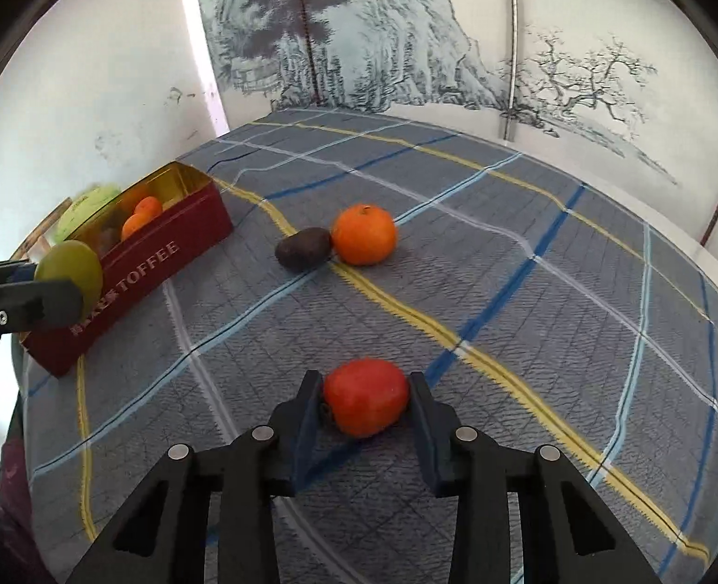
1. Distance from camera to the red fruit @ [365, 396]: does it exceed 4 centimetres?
yes
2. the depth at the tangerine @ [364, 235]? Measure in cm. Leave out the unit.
16.8
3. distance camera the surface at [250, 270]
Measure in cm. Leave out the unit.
19.5
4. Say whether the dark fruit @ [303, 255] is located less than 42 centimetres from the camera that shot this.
yes
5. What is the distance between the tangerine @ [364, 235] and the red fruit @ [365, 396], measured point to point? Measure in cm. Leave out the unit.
9.9
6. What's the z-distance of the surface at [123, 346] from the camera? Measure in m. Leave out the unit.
0.157
